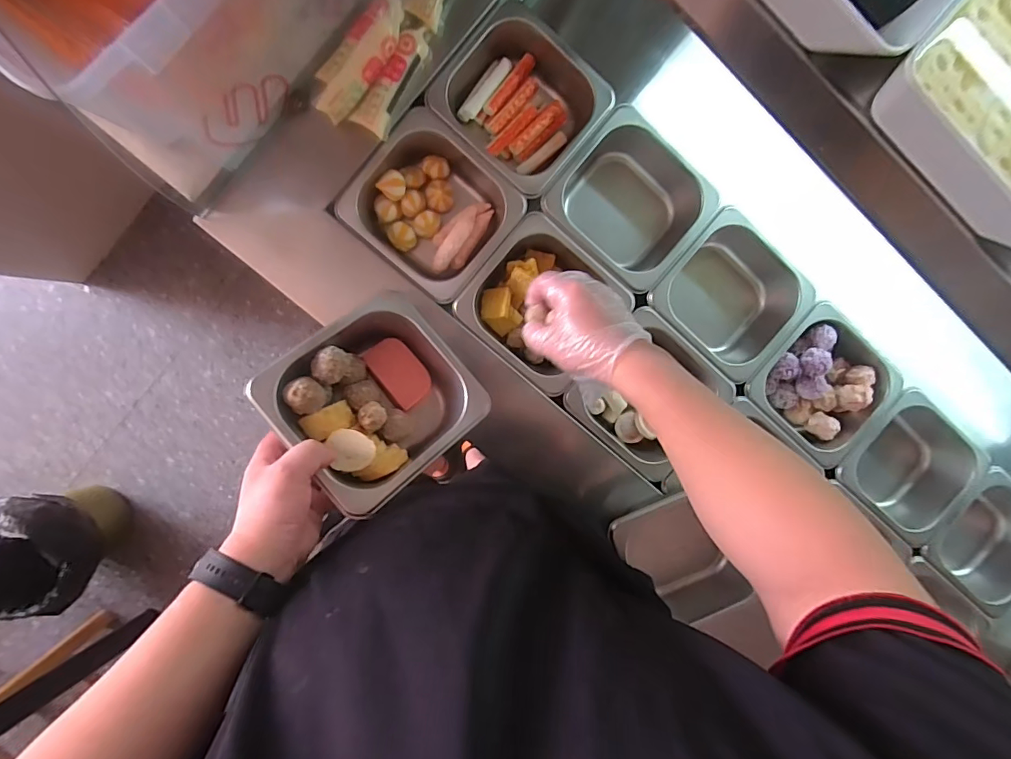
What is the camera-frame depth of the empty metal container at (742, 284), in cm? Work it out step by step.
Edges: (677, 261), (777, 351)
Actual size across the line of sight ~ 18.1 cm
Size in pixels = sqrt((777 - 677)**2 + (351 - 261)**2) = 135 px
Focal length ~ 480 px
Depth = focal length * actual size / size in pixels = 480 * 18.1 / 135 = 64.4 cm
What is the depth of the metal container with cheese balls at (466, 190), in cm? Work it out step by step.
Edges: (373, 155), (491, 255)
Actual size across the line of sight ~ 19.0 cm
Size in pixels = sqrt((491 - 373)**2 + (255 - 155)**2) = 155 px
Depth = focal length * actual size / size in pixels = 480 * 19.0 / 155 = 58.8 cm
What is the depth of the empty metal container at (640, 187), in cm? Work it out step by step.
Edges: (578, 152), (685, 248)
Actual size across the line of sight ~ 19.0 cm
Size in pixels = sqrt((685 - 578)**2 + (248 - 152)**2) = 144 px
Depth = focal length * actual size / size in pixels = 480 * 19.0 / 144 = 63.3 cm
